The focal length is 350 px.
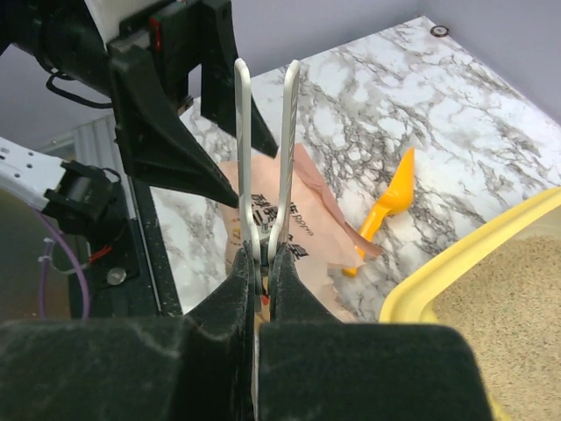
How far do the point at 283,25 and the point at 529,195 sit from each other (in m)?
0.565

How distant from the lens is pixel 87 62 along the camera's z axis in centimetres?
21.9

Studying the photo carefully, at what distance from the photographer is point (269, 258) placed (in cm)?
13.2

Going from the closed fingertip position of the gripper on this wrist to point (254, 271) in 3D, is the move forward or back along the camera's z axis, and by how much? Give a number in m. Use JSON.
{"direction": "back", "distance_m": 0.032}

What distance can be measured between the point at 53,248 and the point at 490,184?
735 mm

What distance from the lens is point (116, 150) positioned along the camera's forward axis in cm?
68.1

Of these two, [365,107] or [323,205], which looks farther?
[365,107]

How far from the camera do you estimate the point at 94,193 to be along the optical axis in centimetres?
47.8

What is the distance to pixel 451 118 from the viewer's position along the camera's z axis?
63.4 cm

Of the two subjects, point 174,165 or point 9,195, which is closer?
point 174,165

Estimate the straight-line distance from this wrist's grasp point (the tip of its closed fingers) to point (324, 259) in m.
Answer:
0.215

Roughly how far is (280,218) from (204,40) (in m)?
0.171

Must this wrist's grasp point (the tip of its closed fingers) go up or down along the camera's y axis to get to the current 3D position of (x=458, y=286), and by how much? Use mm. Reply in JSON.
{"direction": "down", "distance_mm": 81}

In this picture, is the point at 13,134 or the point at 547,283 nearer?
the point at 547,283

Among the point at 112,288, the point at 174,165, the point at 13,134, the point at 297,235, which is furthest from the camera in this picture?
the point at 13,134

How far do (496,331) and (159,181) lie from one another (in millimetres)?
435

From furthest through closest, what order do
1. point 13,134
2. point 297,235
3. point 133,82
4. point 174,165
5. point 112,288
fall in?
1. point 13,134
2. point 112,288
3. point 297,235
4. point 174,165
5. point 133,82

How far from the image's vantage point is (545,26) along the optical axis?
0.573m

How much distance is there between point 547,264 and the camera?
469 millimetres

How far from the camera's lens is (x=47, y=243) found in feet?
1.905

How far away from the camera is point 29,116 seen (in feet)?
2.186

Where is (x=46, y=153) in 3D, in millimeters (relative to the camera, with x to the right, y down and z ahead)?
(-486, -122, 698)

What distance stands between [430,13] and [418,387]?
37.92 inches

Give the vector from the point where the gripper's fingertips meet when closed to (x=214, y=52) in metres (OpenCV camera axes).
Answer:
(-0.044, -0.136, 0.099)

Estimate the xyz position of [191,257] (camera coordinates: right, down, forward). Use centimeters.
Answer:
(-14.5, 7.1, 54.5)

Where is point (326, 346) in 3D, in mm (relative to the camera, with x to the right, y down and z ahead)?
(4, 13, 32)

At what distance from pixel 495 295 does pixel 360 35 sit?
655 mm
